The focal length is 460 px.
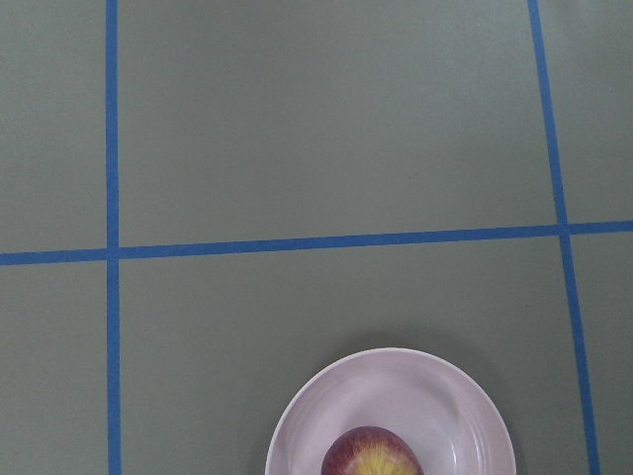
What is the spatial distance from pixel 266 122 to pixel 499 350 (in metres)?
0.294

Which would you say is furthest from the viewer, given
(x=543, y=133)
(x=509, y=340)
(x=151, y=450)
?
(x=543, y=133)

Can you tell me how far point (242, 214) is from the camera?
40.8 centimetres

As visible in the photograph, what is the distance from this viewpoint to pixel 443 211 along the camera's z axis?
421 millimetres

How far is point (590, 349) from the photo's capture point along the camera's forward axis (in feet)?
1.357

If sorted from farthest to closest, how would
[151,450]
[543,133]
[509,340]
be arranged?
[543,133], [509,340], [151,450]

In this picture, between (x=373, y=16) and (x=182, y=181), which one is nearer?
(x=182, y=181)

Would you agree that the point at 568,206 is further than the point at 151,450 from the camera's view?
Yes

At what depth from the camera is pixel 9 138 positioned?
15.86 inches

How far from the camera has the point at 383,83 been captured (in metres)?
0.432

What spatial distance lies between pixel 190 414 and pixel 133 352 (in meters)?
0.071

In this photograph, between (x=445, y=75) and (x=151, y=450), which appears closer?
(x=151, y=450)

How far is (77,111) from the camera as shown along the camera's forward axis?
1.345ft

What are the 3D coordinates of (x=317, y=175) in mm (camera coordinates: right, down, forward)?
(1, -58, 417)

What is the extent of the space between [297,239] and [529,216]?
0.217 meters

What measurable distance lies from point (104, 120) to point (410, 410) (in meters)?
0.371

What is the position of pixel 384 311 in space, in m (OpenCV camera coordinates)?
(0.060, 0.063, 0.406)

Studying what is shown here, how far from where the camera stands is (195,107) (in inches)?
16.43

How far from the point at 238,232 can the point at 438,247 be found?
18.0 centimetres

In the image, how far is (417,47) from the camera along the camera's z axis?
44.0 centimetres

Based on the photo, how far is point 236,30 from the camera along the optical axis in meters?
0.429

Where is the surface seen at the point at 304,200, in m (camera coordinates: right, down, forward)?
(-0.011, -0.035, 0.413)

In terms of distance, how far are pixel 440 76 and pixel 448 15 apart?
64 mm
